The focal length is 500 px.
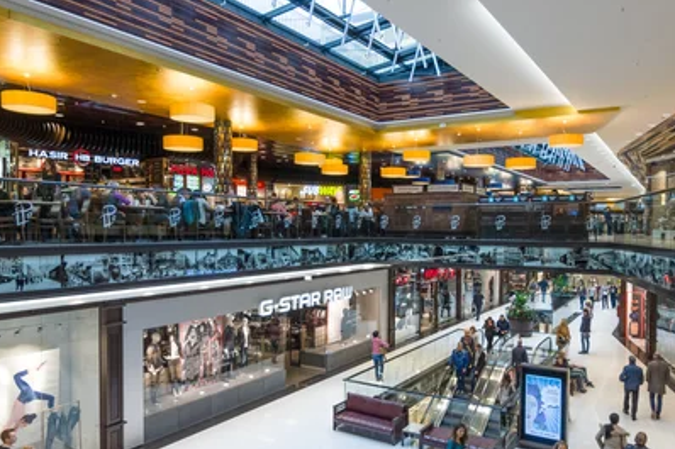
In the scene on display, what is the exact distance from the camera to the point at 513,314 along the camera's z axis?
19.7m

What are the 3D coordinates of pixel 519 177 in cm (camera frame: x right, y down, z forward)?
(1175, -304, 3113)

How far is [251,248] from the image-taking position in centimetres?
1186

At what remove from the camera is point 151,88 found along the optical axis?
1116 cm

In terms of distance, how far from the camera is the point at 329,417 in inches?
456

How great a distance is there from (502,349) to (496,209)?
14.9ft

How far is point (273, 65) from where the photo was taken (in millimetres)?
11861

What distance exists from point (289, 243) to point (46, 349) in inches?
218

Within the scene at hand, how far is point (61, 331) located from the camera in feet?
32.8

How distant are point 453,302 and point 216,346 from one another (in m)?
14.3

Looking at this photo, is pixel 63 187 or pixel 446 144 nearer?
pixel 63 187

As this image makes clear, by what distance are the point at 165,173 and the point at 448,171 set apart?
53.3ft

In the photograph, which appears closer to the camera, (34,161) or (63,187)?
(63,187)

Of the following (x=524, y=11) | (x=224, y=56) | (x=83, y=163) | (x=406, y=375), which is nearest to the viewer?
(x=524, y=11)

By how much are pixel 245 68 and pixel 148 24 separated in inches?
90.2

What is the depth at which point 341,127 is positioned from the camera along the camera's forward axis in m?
15.3

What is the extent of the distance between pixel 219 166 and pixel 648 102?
34.9 feet

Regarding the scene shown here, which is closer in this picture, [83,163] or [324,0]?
[324,0]

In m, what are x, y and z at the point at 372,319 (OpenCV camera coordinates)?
(1.35, 3.57, 18.53)

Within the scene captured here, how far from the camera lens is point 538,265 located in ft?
49.5

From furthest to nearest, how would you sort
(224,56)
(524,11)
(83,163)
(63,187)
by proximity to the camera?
(83,163)
(224,56)
(63,187)
(524,11)

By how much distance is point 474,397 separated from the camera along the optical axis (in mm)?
12427

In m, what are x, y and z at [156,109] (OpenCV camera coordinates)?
(-4.47, -2.88, 13.17)
